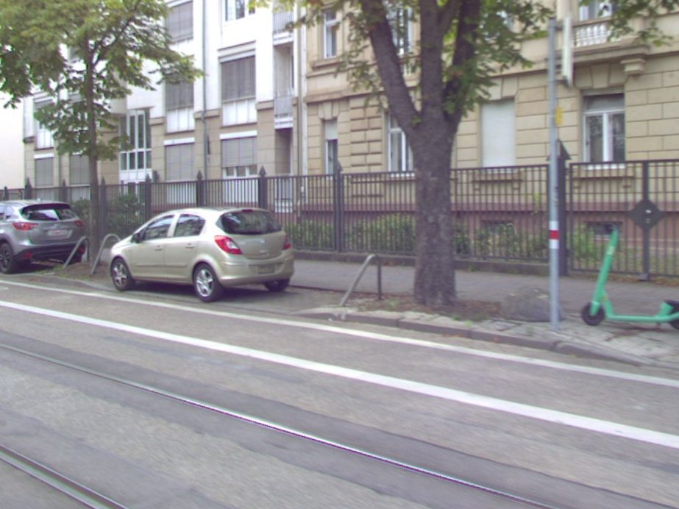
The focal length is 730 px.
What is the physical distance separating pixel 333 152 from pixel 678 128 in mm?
11502

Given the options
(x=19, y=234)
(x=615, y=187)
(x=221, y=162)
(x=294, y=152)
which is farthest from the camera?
(x=221, y=162)

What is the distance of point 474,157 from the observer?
20.7m

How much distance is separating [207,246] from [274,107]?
50.7 feet

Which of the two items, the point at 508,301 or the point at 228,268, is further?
the point at 228,268

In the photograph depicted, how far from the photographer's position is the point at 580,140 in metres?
18.8

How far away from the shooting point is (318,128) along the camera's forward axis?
974 inches

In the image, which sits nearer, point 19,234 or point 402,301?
point 402,301

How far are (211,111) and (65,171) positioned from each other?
462 inches

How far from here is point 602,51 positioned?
57.9 feet

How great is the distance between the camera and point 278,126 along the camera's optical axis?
85.3 feet

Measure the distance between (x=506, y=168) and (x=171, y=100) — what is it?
2133 centimetres

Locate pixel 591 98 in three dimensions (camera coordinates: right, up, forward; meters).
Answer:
(6.44, 3.88, 18.76)

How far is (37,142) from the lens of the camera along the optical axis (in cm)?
3864

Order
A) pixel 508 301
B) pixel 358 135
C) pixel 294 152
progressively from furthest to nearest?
pixel 294 152 > pixel 358 135 > pixel 508 301

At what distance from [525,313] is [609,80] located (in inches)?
448

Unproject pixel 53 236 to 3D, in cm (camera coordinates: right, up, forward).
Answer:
(-662, 41, 1683)

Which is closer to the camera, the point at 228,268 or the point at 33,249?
the point at 228,268

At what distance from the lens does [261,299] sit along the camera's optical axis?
11.9m

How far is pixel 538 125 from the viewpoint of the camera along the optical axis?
1938 centimetres

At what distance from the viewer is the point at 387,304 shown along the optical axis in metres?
10.2

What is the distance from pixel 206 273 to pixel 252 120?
1627 cm

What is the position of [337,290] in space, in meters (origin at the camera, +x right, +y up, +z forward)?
(-0.05, -0.59, 12.42)
